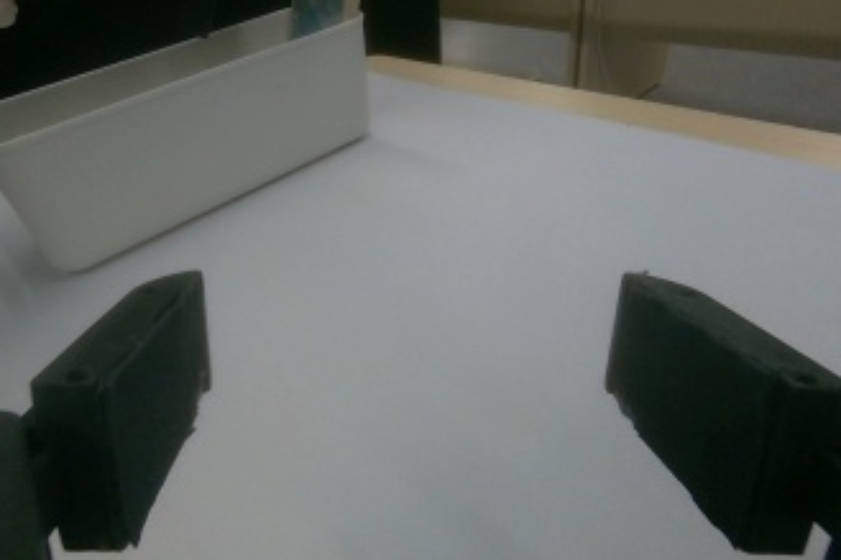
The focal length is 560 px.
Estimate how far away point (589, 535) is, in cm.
18.4
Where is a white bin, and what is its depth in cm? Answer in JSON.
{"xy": [136, 144], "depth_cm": 34.0}
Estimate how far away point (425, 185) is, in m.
0.387
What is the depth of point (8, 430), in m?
0.062
